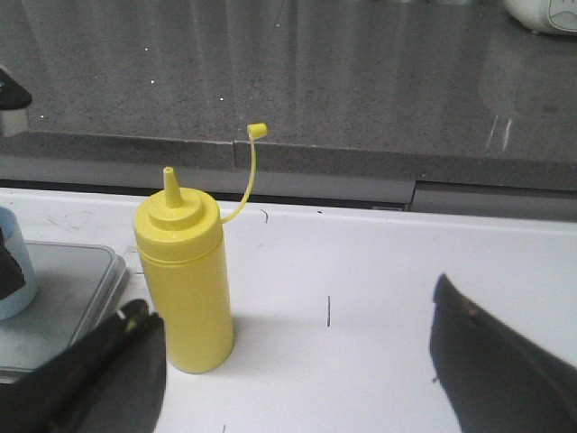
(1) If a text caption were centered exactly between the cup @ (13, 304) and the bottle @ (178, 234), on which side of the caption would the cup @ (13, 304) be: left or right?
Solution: Left
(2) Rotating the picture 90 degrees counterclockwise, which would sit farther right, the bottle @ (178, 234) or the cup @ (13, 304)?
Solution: The cup
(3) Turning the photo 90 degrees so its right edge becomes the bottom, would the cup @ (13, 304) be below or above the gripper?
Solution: Above
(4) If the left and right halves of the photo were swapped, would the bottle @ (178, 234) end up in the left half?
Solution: No
